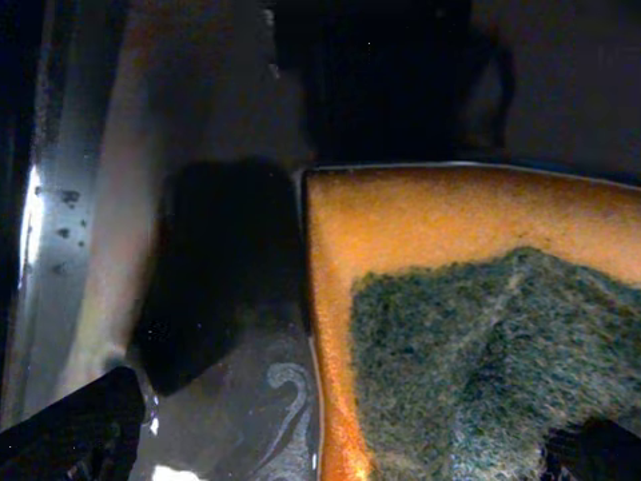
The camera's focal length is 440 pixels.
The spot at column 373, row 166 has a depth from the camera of 75 millimetres.
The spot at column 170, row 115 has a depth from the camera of 78 millimetres.
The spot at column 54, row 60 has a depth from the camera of 75 millimetres.
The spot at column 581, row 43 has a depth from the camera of 68 millimetres.
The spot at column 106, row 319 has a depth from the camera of 96 millimetres.
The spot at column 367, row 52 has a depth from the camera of 71 millimetres.
